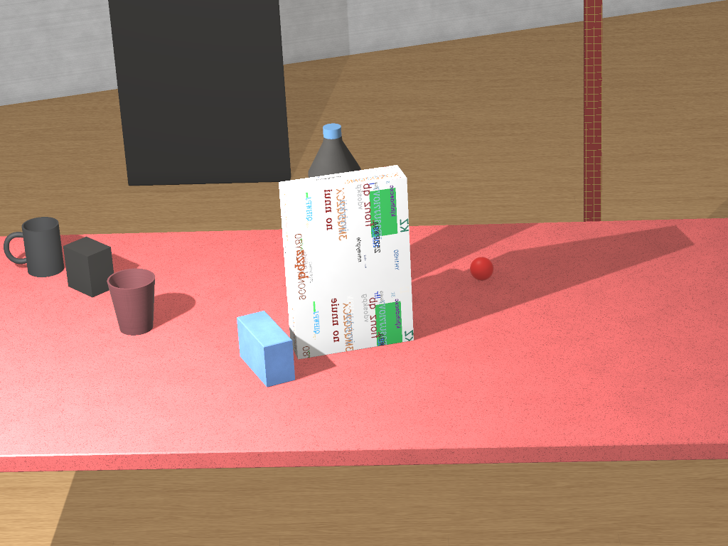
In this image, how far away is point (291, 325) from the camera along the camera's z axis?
3151 millimetres

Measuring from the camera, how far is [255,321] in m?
3.105

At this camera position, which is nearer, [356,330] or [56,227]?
[356,330]

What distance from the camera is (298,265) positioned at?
3068 millimetres

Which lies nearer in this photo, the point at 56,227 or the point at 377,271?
the point at 377,271

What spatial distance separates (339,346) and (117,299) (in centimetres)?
37.9

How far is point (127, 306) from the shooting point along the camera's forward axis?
321.1 centimetres

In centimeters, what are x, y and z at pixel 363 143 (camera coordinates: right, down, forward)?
(-0.1, -40.2, 607.5)

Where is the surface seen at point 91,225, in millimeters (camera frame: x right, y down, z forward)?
(-784, -136, 5608)

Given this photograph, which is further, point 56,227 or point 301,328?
point 56,227

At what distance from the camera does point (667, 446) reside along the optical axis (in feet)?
9.352

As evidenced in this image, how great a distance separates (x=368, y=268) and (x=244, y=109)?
2.697 metres

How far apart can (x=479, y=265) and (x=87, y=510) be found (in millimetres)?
1304

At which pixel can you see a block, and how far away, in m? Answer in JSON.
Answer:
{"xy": [88, 266], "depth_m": 3.354}

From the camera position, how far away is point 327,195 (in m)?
3.030

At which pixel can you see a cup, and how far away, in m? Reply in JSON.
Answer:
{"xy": [133, 300], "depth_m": 3.205}

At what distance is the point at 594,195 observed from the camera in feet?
15.254

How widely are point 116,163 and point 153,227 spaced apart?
52.5cm

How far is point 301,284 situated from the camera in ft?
10.115
